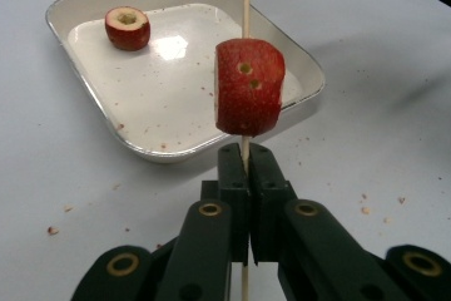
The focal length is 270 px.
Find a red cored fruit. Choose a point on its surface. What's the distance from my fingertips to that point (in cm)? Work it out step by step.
Where the fingertips would meet: at (239, 166), depth ≈ 11.2 cm
Red cored fruit: at (249, 70), depth ≈ 6.6 cm
Forward = object depth − fingertip depth = 6.6 − 11.2 = -4.6 cm
Right of the fingertips ≈ -0.2 cm
Down from the fingertips ≈ -2.6 cm
Total distance = √(forward² + right² + down²) = √((-4.6)² + (-0.2)² + (-2.6)²) = 5.3 cm
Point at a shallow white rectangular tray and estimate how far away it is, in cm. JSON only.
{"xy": [148, 84], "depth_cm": 17.2}
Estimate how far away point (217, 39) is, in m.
0.214
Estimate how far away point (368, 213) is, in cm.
15.2
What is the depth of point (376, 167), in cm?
17.3
